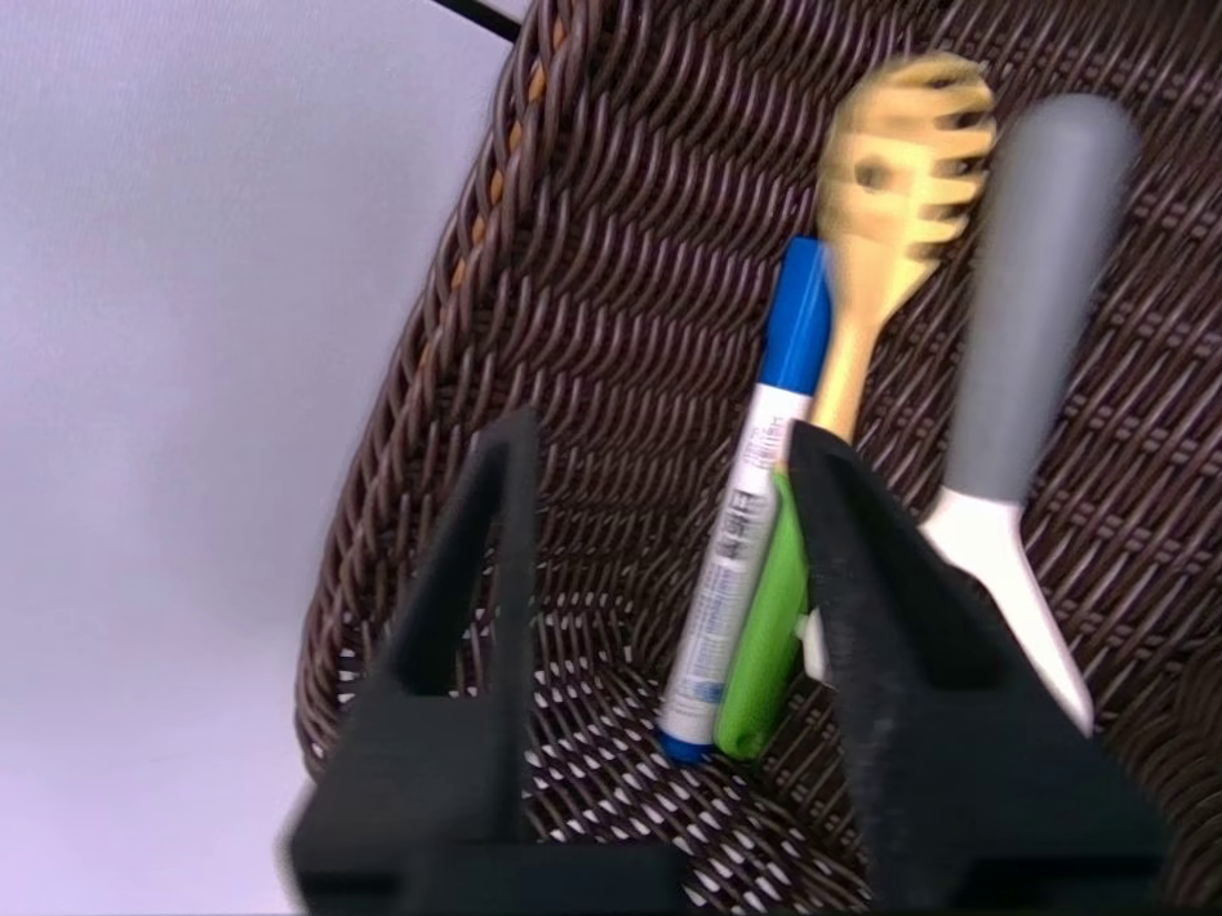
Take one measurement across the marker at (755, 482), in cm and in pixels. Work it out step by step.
Actual size ~ 15.0 cm
Edge pixels: (679, 761), (821, 246)
Size in the image = sqrt((821 - 679)**2 + (761 - 246)**2) = 534 px
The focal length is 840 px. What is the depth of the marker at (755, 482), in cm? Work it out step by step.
Depth = focal length * actual size / size in the image = 840 * 15.0 / 534 = 23.6 cm
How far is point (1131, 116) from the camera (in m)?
0.185
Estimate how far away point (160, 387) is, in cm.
16.3
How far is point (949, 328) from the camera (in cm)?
21.1
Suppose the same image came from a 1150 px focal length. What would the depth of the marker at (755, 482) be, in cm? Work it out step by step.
Depth = focal length * actual size / size in the image = 1150 * 15.0 / 534 = 32.3 cm
